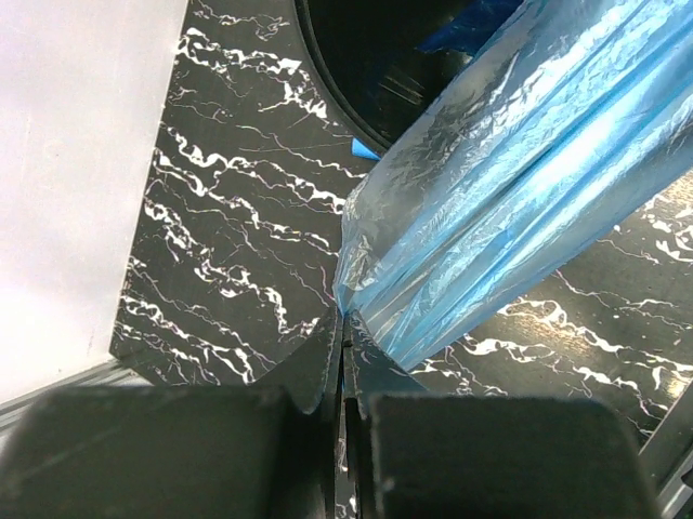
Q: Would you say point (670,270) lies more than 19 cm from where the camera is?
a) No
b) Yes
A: b) Yes
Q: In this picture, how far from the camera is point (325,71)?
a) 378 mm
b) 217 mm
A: b) 217 mm
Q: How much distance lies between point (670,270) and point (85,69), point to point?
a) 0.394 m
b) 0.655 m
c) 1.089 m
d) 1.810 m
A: b) 0.655 m
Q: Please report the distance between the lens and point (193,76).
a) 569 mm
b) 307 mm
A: a) 569 mm
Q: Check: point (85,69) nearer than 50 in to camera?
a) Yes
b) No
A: a) Yes
